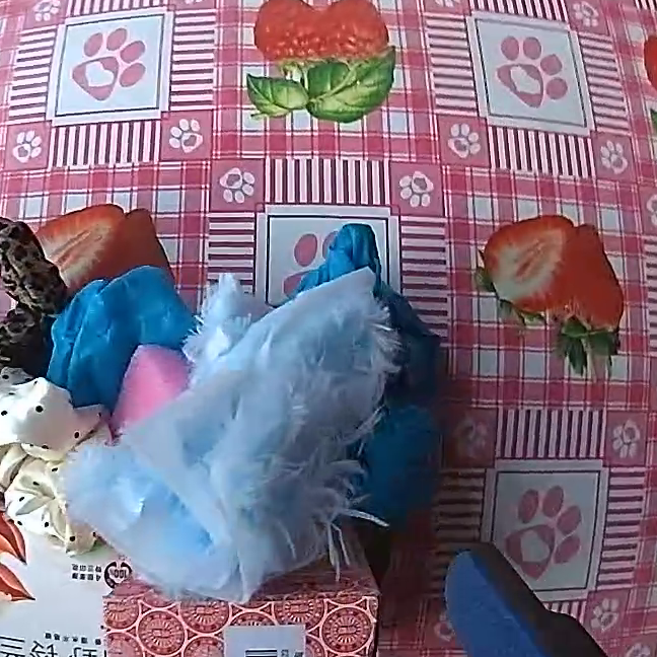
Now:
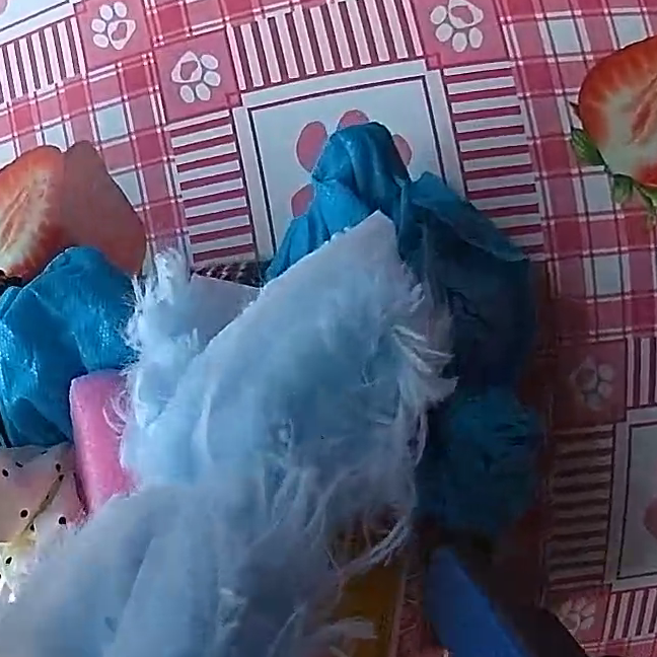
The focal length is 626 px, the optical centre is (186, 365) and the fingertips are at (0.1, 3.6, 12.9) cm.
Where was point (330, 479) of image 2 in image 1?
[336, 386]
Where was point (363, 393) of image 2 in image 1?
[351, 356]
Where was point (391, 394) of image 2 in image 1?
[366, 361]
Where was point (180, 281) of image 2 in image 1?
[238, 288]
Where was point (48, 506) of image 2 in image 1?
[92, 436]
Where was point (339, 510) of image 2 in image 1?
[338, 410]
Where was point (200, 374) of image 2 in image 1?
[263, 327]
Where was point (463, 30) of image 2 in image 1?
[419, 194]
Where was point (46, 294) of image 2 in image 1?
[132, 284]
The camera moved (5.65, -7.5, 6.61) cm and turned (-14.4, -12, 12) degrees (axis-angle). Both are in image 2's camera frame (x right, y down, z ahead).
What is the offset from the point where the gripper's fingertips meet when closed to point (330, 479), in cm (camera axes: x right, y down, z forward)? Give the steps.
Same point in image 1: (336, 386)
Lens distortion: small
Corrected for the turn = (336, 386) rotated by (14.4, 12, -12) degrees = (475, 172)
Parallax in y = 172 - 479 = -307 px
Pixels from centre = 172 - 365 = -193 px
Depth = (focal length * move down - pixels from centre * move ahead) / parallax = (626 * (-7.5) - (-193) * 6.61) / (-307) = (-4695 - (-1275.73)) / (-307) = -3419.27 / (-307) = 11.1 cm
Right of the camera = (x - centre x) * depth / focal length = (330 - 186) * 11.1 / 626 = 2.6 cm
Down from the camera = (y - centre y) * depth / focal length = (479 - 365) * 11.1 / 626 = 2.0 cm
Offset = (right, down, depth) - fingertips = (2.6, 2.0, 11.1) - (0.1, 3.6, 12.9) = (2.5, -1.6, -1.8) cm
Between the fingers? no
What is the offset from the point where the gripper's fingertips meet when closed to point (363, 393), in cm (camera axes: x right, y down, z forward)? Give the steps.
Same point in image 1: (351, 356)
Lens distortion: small
Corrected for the turn = (351, 356) rotated by (14.4, 12, -12) degrees = (489, 133)
Parallax in y = 133 - 393 = -260 px
Pixels from centre = 133 - 365 = -232 px
Depth = (focal length * move down - pixels from centre * move ahead) / parallax = (626 * (-7.5) - (-232) * 6.61) / (-260) = (-4695 - (-1533.52)) / (-260) = -3161.48 / (-260) = 12.2 cm
Right of the camera = (x - centre x) * depth / focal length = (363 - 186) * 12.2 / 626 = 3.4 cm
Down from the camera = (y - centre y) * depth / focal length = (393 - 365) * 12.2 / 626 = 0.5 cm
Offset = (right, down, depth) - fingertips = (3.4, 0.5, 12.2) - (0.1, 3.6, 12.9) = (3.3, -3.1, -0.7) cm
Between the fingers? no
